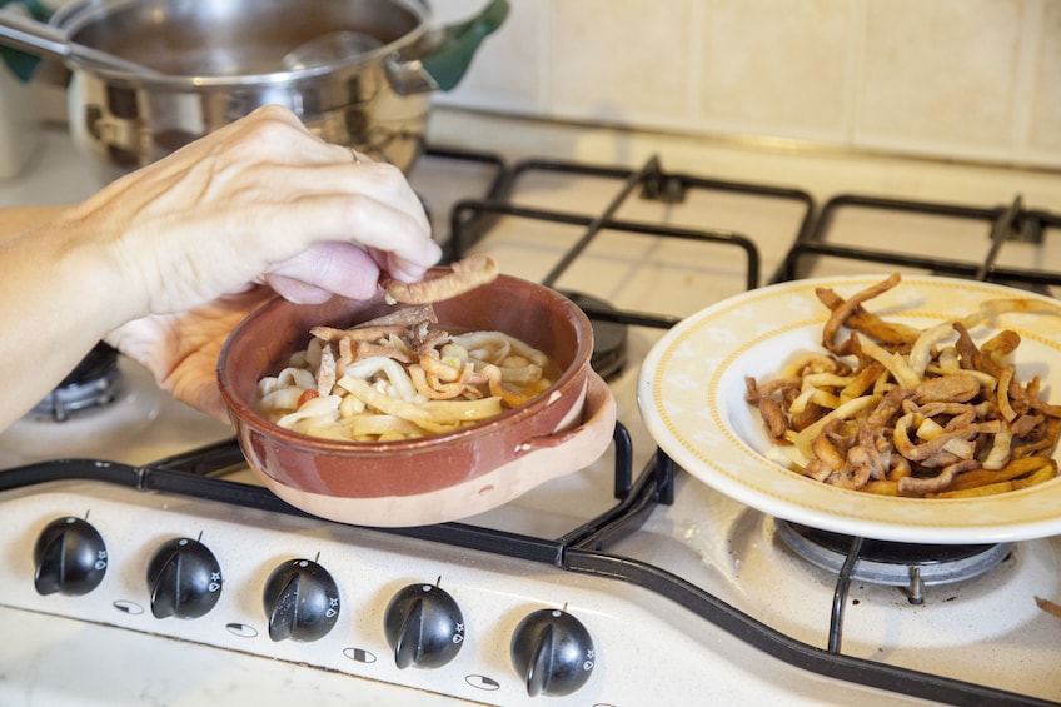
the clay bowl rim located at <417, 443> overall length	147mm
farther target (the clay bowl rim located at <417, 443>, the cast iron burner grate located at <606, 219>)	the cast iron burner grate
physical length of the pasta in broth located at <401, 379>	130mm
